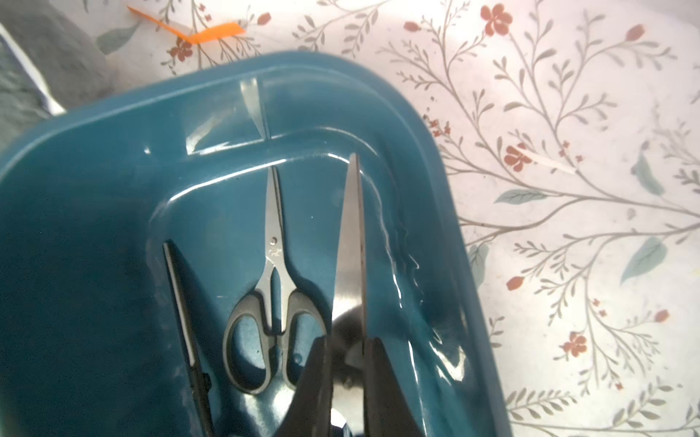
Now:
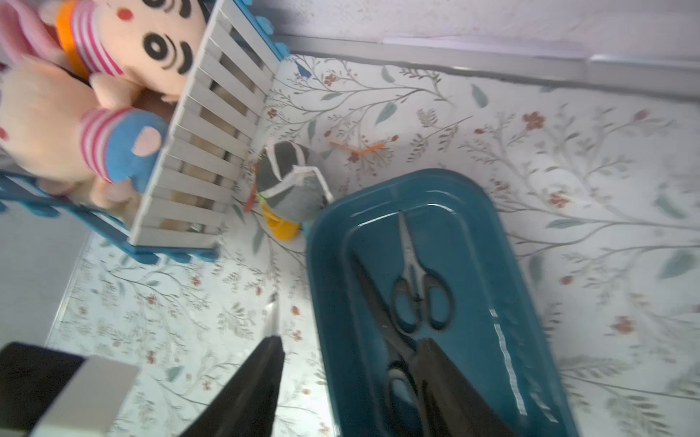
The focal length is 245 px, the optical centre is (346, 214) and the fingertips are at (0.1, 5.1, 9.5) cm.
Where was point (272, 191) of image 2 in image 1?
out of view
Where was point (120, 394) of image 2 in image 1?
out of view
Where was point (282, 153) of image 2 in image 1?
out of view
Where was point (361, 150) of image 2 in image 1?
[195, 34]
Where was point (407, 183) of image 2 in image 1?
[279, 88]
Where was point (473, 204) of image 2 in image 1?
[399, 146]
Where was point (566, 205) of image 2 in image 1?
[525, 168]
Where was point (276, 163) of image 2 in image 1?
out of view
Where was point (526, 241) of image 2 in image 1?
[468, 223]
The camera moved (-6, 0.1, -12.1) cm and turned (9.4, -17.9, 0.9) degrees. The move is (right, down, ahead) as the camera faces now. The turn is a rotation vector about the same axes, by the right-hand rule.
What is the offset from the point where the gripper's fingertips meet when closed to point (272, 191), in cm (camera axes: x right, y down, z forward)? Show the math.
Match in image 1: out of view, so can't triangulate
Estimated depth ≈ 25.9 cm
Right of the camera = (x - centre x) × depth / focal length = (272 - 346) × 25.9 / 245 = -7.8 cm
Down from the camera = (y - centre y) × depth / focal length = (191 - 214) × 25.9 / 245 = -2.4 cm
From the fingertips = (right, down, depth) - fingertips = (-7.8, -2.4, 25.9) - (0.1, 5.1, 9.5) = (-7.9, -7.5, 16.4) cm
If I closed now, would that point be between the fingertips? no
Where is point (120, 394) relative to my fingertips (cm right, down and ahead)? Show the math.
Match in image 1: out of view, so can't triangulate
Estimated depth ≈ 10.3 cm
Right of the camera ≈ -9.5 cm
Down from the camera ≈ 7.1 cm
From the fingertips = (right, down, depth) - fingertips = (-9.5, 7.1, 10.3) - (0.1, 5.1, 9.5) = (-9.6, 2.0, 0.8) cm
If I closed now, would that point be between the fingertips? no
